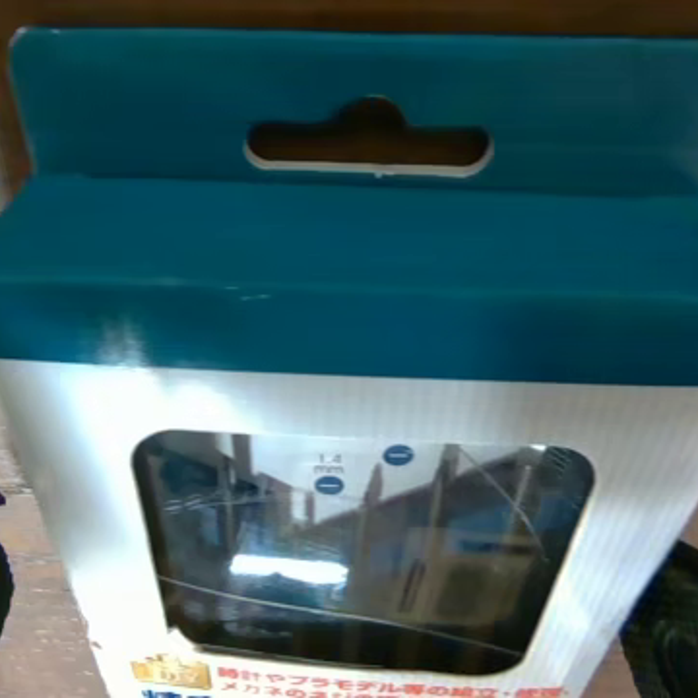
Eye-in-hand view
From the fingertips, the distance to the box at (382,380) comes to 5 cm.
